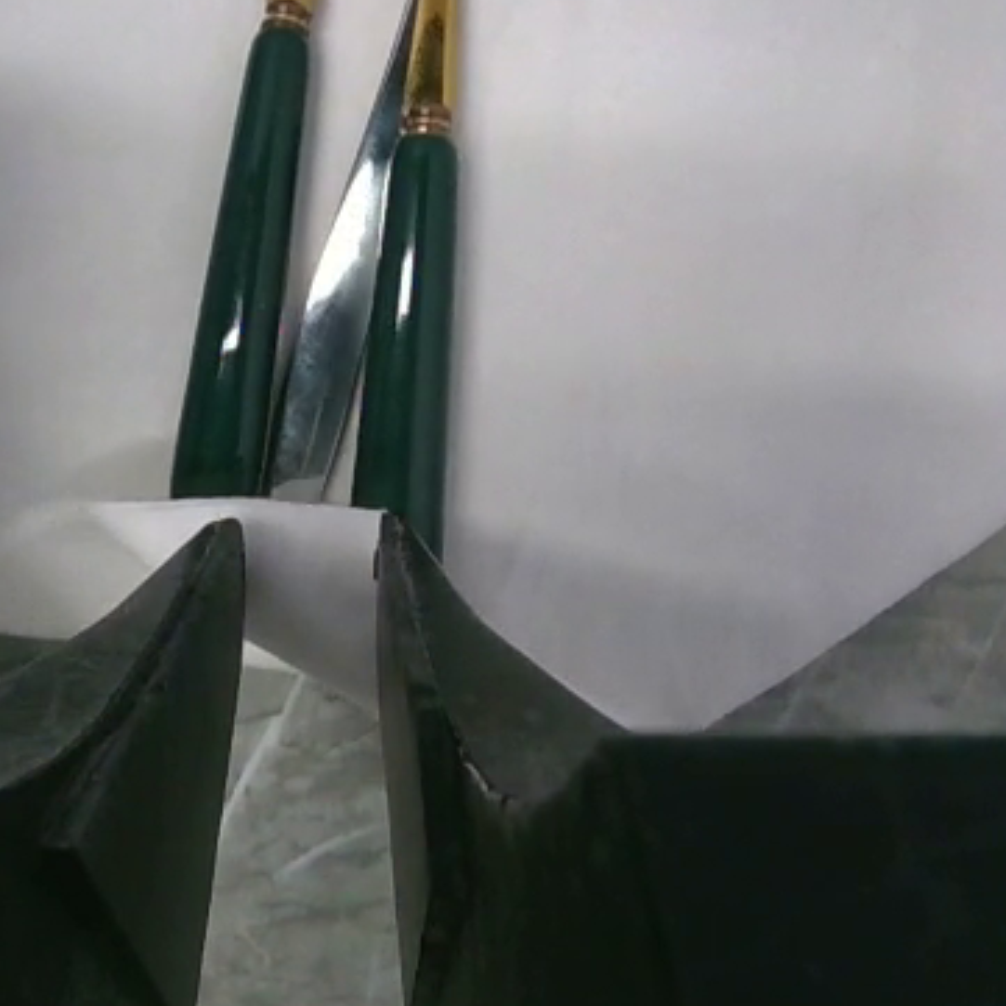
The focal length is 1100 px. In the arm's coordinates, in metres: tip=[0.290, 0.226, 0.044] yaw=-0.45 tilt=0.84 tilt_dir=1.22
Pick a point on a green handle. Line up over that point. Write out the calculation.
Green handle: at (221, 444)
Where the gripper would land: (318, 539)
Error right in the picture ≈ -0.016 m
Error up in the picture ≈ 0.013 m
Picture right, in the arm's axes = (cos(yaw), sin(yaw)) = (cos(-0.45), sin(-0.45)) = (0.900, -0.435)
Picture up, in the arm's axes = (-sin(yaw), cos(yaw)) = (0.435, 0.900)
Move = error right × picture right + error up × picture up = -0.016 × (0.900, -0.435) + 0.013 × (0.435, 0.900) = (-0.009, 0.019) m
Target = tip + move = (0.290, 0.226) + (-0.009, 0.019) = (0.281, 0.245) m
Distance to move = √((-0.009)² + 0.019²) = 0.021 m
Lined up to begin with (within 0.02 m)? 0.021 ≥ 0.02, so no
